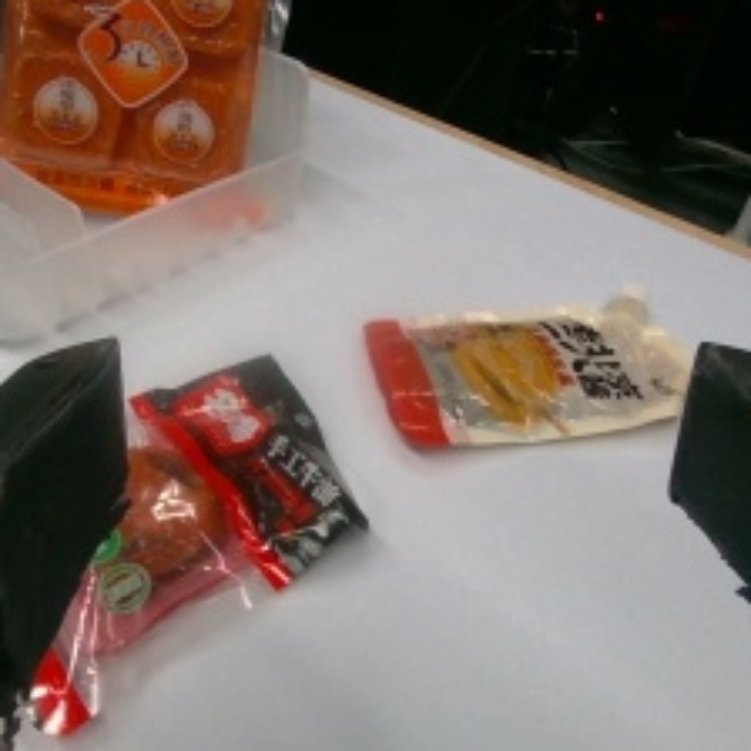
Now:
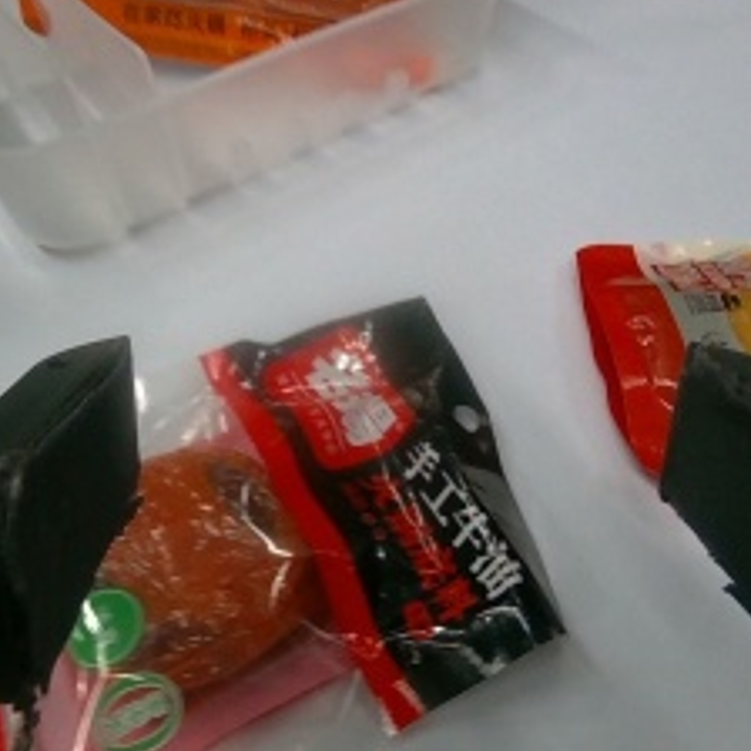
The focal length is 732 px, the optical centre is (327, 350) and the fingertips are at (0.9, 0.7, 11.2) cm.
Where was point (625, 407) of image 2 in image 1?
[394, 407]
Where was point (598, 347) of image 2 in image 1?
[378, 376]
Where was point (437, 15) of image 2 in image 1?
[265, 180]
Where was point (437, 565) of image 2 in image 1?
[292, 497]
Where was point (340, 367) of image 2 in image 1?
[221, 399]
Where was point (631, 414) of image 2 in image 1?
[398, 411]
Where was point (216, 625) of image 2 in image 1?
[163, 538]
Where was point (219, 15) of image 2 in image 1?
[110, 178]
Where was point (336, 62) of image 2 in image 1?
[200, 211]
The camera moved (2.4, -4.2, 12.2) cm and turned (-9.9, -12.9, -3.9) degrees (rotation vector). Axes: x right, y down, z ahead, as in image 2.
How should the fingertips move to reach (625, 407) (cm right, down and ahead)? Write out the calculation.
Match in image 1: (394, 407)
Lens distortion: small
Corrected for the turn = (394, 407) rotated by (9.9, 12.9, 3.9) degrees = (567, 290)
Disparity in y = 290 − 407 = -117 px
Pixels from centre = 290 − 350 = -60 px
Depth = (focal length × move down − pixels from centre × move ahead) ÷ disparity = (732 × (-4.2) − (-60) × 12.2) ÷ (-117) = (-3074.4 − (-732)) ÷ (-117) = -2342.4 ÷ (-117) = 20.0 cm
Right of the camera = (x − centre x) × depth ÷ focal length = (625 − 327) × 20.0 ÷ 732 = 8.1 cm
Down from the camera = (y − centre y) × depth ÷ focal length = (407 − 350) × 20.0 ÷ 732 = 1.6 cm
From the fingertips = (right, down, depth) − fingertips = (8.1, 1.6, 20.0) − (0.9, 0.7, 11.2) = (7.2, 0.9, 8.8) cm
Is that point where the fingertips would close? no
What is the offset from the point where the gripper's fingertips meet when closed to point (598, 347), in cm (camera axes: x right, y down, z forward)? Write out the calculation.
Match in image 1: (378, 376)
Lens distortion: small
Corrected for the turn = (378, 376) rotated by (9.9, 12.9, 3.9) degrees = (553, 256)
Disparity in y = 256 − 347 = -91 px
Pixels from centre = 256 − 350 = -94 px
Depth = (focal length × move down − pixels from centre × move ahead) ÷ disparity = (732 × (-4.2) − (-94) × 12.2) ÷ (-91) = (-3074.4 − (-1146.8)) ÷ (-91) = -1927.6 ÷ (-91) = 21.2 cm
Right of the camera = (x − centre x) × depth ÷ focal length = (598 − 327) × 21.2 ÷ 732 = 7.8 cm
Down from the camera = (y − centre y) × depth ÷ focal length = (347 − 350) × 21.2 ÷ 732 = -0.1 cm
From the fingertips = (right, down, depth) − fingertips = (7.8, -0.1, 21.2) − (0.9, 0.7, 11.2) = (6.9, -0.8, 10.0) cm
Is that point where the fingertips would close? no
